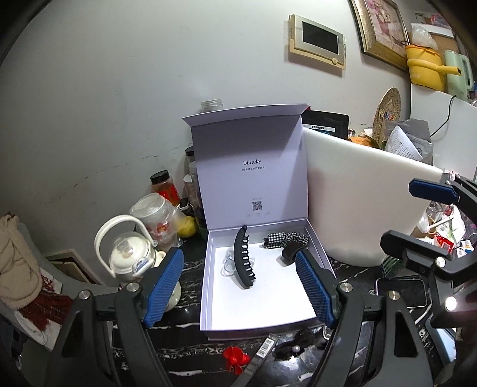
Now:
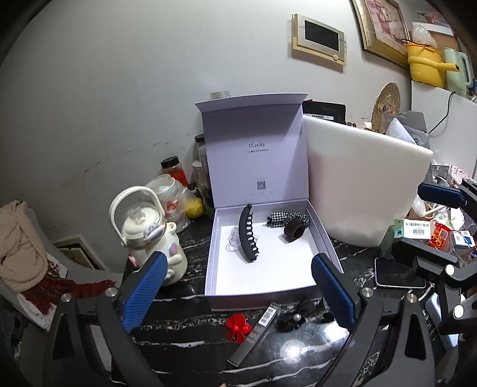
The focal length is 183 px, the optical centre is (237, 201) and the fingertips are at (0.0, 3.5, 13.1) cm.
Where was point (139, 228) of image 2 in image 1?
[126, 262]
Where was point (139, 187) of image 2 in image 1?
[125, 217]
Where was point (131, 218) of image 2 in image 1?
[118, 250]
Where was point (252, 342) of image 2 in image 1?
[251, 374]
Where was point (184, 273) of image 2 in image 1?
[178, 300]
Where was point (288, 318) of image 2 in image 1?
[287, 349]
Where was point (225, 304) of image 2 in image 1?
[222, 335]
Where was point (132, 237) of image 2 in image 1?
[121, 271]
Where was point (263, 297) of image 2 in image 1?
[262, 330]
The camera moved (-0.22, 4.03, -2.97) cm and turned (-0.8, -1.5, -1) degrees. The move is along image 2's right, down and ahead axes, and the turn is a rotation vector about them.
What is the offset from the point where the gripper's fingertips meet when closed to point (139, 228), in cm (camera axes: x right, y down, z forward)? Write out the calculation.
Same point in image 1: (126, 262)
Lens distortion: too large to triangulate
Depth by eye ≈ 25.3 cm
Right of the camera ≈ -15.3 cm
Down from the camera ≈ 4.2 cm
Offset = (right, down, depth) - fingertips = (-15.3, 4.2, 25.3) - (0.0, 3.5, 13.1) = (-15.3, 0.7, 12.2) cm
Between the fingers? no
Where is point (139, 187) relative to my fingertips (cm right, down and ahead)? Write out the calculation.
Same point in image 1: (125, 217)
Lens distortion: too large to triangulate
Depth by eye ≈ 26.7 cm
Right of the camera ≈ -15.9 cm
Down from the camera ≈ -2.3 cm
Offset = (right, down, depth) - fingertips = (-15.9, -2.3, 26.7) - (0.0, 3.5, 13.1) = (-15.9, -5.8, 13.6) cm
Between the fingers? no
